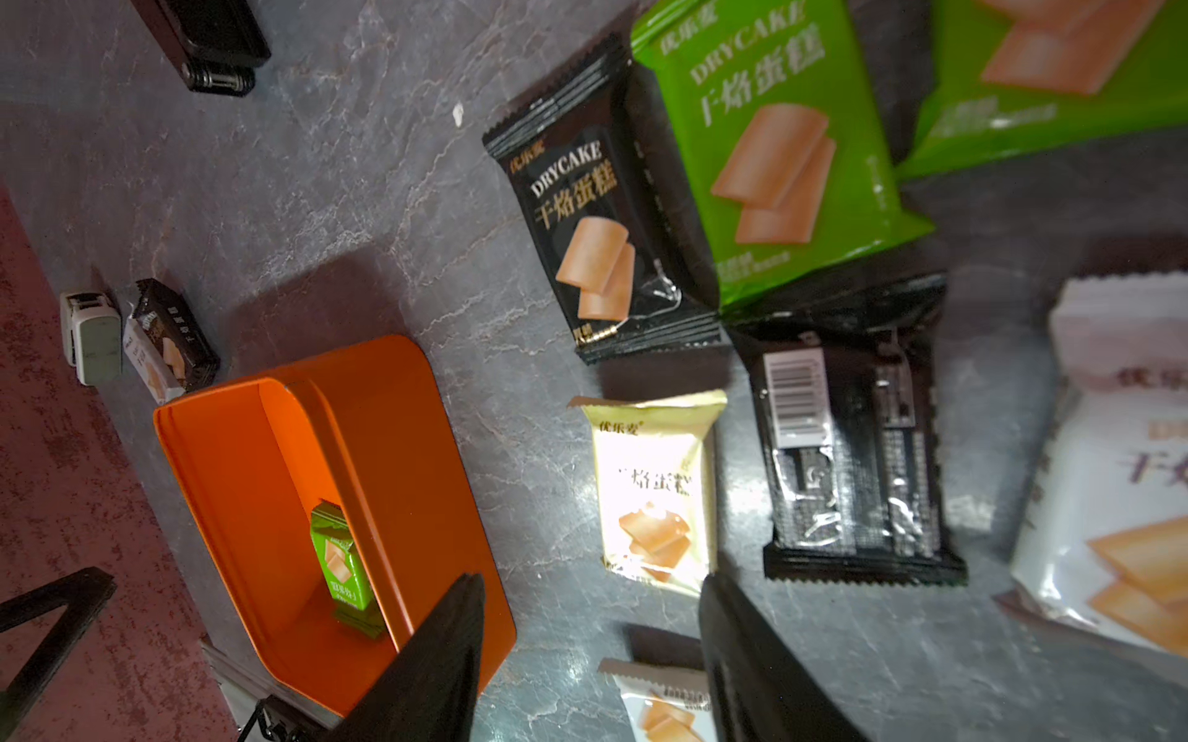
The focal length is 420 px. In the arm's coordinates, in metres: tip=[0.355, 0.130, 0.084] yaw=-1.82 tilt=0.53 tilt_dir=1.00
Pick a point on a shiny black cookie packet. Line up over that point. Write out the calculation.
Shiny black cookie packet: pixel (598, 237)
Where the gripper would land: (673, 473)
Error right in the image ~ -0.028 m
Error up in the image ~ 0.072 m
Image right, in the arm's axes = (cos(yaw), sin(yaw)) = (cos(-1.82), sin(-1.82)) = (-0.247, -0.969)
Image up, in the arm's axes = (-sin(yaw), cos(yaw)) = (0.969, -0.247)
Move = error right * image right + error up * image up = -0.028 * (-0.247, -0.969) + 0.072 * (0.969, -0.247) = (0.077, 0.009) m
Goal = tip + move = (0.355, 0.130) + (0.077, 0.009) = (0.432, 0.139) m
Length of the move = sqrt(0.077**2 + 0.009**2) = 0.078 m
Already lined up (within 0.02 m)? 0.078 >= 0.02, so no
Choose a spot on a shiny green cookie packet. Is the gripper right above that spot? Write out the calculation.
Shiny green cookie packet: pixel (770, 154)
Where the gripper would land: (673, 473)
Error right in the image ~ 0.020 m
Error up in the image ~ 0.092 m
Image right, in the arm's axes = (cos(yaw), sin(yaw)) = (cos(-1.82), sin(-1.82)) = (-0.247, -0.969)
Image up, in the arm's axes = (-sin(yaw), cos(yaw)) = (0.969, -0.247)
Move = error right * image right + error up * image up = 0.020 * (-0.247, -0.969) + 0.092 * (0.969, -0.247) = (0.084, -0.042) m
Goal = tip + move = (0.355, 0.130) + (0.084, -0.042) = (0.439, 0.088) m
Length of the move = sqrt(0.084**2 + (-0.042)**2) = 0.094 m
Lined up (within 0.02 m)? 0.094 >= 0.02, so no
